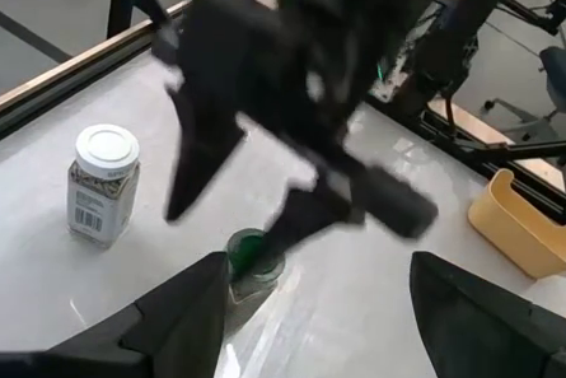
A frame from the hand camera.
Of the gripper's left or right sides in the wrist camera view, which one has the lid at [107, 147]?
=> Left.
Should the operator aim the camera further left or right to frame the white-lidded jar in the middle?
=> Left.
